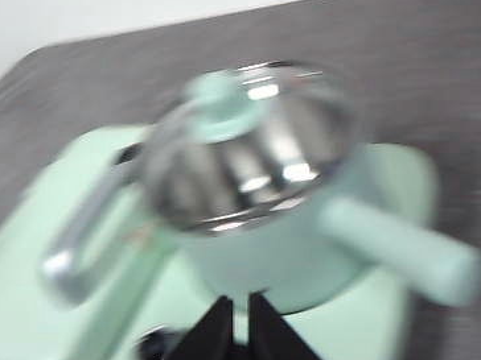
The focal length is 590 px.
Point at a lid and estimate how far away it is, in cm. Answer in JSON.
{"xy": [255, 135], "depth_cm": 36.9}
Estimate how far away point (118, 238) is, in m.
0.433
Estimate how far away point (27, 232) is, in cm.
49.2
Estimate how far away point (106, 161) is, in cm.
52.9
